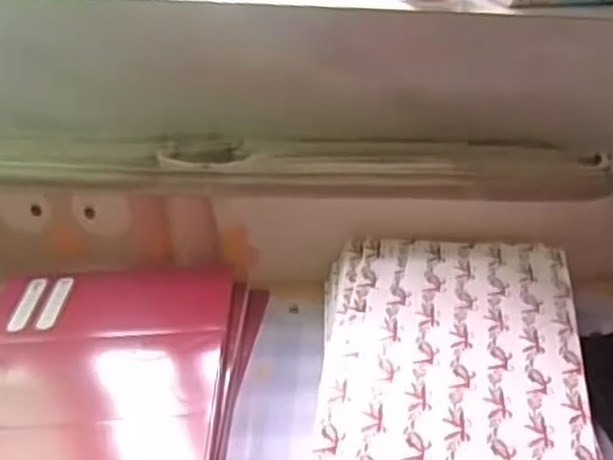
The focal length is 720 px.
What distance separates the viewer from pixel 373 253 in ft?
2.046

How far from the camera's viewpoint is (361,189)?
0.637 metres

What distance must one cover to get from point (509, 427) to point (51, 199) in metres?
0.424

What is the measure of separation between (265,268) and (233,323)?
0.235 feet

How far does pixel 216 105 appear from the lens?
98.8 centimetres

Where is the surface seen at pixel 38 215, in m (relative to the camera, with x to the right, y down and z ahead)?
(-0.216, -0.012, 0.666)

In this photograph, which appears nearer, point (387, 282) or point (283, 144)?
point (387, 282)

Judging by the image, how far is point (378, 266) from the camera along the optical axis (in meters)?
0.606

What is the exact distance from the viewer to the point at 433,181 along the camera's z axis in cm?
63.2

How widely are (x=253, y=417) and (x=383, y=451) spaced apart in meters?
0.132

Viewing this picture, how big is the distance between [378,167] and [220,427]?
10.08 inches

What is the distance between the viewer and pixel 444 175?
2.081 feet

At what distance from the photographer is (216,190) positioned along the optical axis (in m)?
0.642

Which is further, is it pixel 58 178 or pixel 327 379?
pixel 58 178

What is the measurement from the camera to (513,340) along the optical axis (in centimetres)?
51.4

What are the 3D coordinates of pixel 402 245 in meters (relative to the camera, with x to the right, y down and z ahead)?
(0.084, 0.014, 0.629)

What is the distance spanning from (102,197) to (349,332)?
252 mm

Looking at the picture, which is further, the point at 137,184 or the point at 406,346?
the point at 137,184

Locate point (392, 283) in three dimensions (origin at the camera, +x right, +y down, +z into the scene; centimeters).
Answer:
(7.0, 4.4, 58.3)

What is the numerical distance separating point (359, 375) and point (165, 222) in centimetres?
25.1

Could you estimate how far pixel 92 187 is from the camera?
65.2cm

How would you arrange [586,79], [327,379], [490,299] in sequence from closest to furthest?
[327,379] < [490,299] < [586,79]

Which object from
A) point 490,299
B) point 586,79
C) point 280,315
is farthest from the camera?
point 586,79
